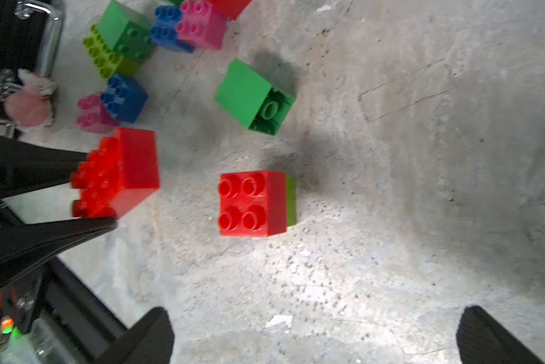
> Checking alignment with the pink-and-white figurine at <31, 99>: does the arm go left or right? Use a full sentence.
Horizontally, the pink-and-white figurine at <31, 99> is offset from the gripper to the left.
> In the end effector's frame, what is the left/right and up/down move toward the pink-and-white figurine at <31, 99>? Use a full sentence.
The sideways and vertical offset from the gripper's axis to the pink-and-white figurine at <31, 99> is 0.315 meters left and 0.029 meters down.
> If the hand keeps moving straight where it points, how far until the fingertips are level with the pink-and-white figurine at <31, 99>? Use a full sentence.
In the gripper's forward direction, the gap from the tips to the pink-and-white figurine at <31, 99> measures 0.275 meters.
